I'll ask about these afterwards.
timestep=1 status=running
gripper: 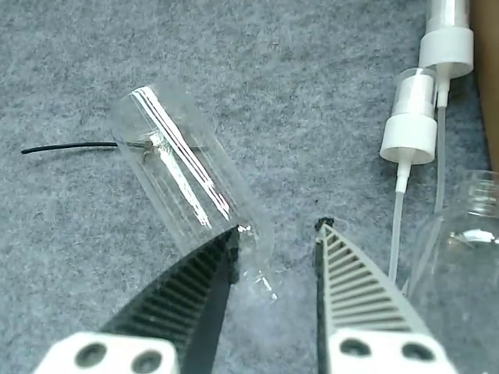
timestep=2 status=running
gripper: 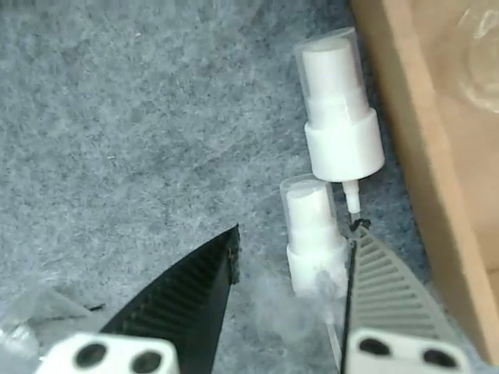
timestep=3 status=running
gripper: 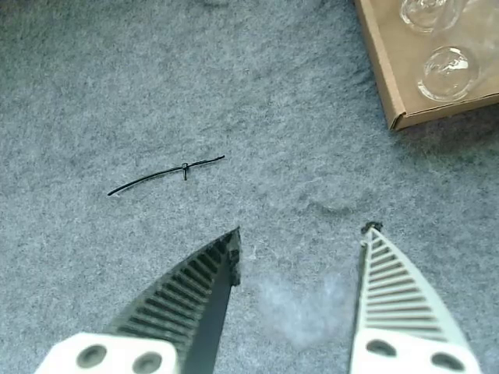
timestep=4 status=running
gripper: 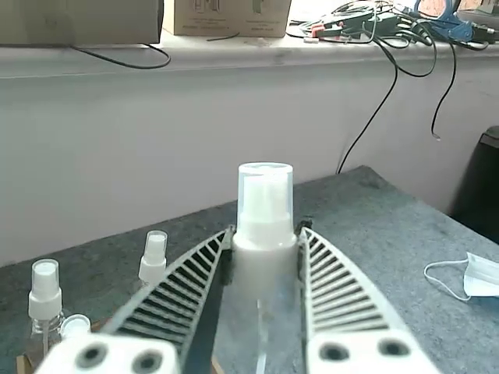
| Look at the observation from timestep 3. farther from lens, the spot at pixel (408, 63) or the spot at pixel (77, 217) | the spot at pixel (77, 217) |
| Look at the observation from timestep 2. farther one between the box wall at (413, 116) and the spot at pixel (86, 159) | the spot at pixel (86, 159) |
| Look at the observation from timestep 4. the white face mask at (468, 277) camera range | 50.5 centimeters |
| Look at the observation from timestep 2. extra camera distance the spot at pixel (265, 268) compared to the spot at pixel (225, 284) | 2.2 centimeters |
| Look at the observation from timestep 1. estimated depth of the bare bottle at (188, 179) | 18.8 centimeters |
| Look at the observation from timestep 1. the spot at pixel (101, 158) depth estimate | 20.1 centimeters |
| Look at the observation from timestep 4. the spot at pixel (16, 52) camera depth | 32.5 centimeters |
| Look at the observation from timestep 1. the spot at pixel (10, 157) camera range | 21.2 centimeters |
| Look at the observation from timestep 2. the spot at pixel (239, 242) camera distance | 13.9 centimeters |
